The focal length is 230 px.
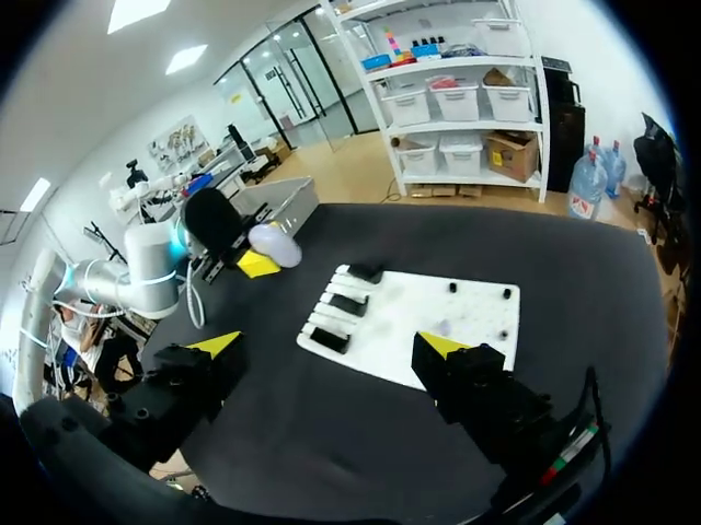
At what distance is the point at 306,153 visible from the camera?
12.132 ft

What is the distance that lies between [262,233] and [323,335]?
6.40 inches

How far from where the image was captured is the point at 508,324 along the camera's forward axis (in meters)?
0.219

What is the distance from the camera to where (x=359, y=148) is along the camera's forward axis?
295.6cm

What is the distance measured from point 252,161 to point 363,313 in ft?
13.334

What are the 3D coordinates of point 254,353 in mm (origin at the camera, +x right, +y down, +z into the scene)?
(-139, 167, 349)

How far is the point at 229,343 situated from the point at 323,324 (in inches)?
10.19

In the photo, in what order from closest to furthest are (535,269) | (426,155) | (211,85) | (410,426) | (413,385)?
(410,426), (413,385), (535,269), (426,155), (211,85)

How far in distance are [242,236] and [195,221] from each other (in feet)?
0.223

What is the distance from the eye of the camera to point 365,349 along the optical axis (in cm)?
28.3

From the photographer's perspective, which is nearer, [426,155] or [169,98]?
[426,155]

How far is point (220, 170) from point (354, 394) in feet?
13.894

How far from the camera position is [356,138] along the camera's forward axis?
3325 millimetres

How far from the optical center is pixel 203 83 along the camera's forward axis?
125.34 inches

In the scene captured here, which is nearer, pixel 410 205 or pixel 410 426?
pixel 410 426

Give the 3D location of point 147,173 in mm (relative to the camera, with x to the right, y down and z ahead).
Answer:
(-3396, -1466, 2915)

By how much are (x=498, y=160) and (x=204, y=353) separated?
1.761m

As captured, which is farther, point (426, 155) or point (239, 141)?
point (239, 141)

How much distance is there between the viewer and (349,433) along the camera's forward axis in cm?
21.4

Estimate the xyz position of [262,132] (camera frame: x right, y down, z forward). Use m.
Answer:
(-1.556, -2.551, 4.178)

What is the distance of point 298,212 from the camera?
555mm

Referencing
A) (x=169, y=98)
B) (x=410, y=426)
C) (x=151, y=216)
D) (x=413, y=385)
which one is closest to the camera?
(x=410, y=426)

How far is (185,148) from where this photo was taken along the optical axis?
3.386m
